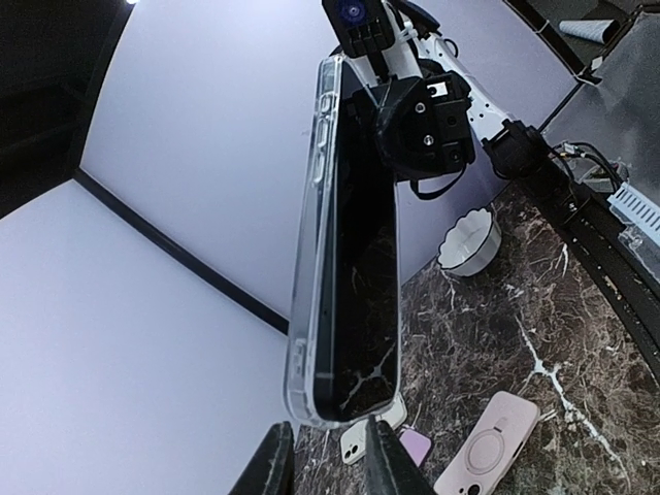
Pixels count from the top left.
As far as I can tell, the spot at pixel (141,337) is 747mm from the camera.
Between the spot at pixel (530,420) and the spot at pixel (221,228), the more distant from the lens is the spot at pixel (221,228).
From the viewpoint of this photo, the spot at pixel (510,286) is 485mm away.
Of the spot at pixel (495,257) and the spot at pixel (117,182), the one sitting further away is the spot at pixel (117,182).
The depth of the spot at pixel (28,274) is 632mm.
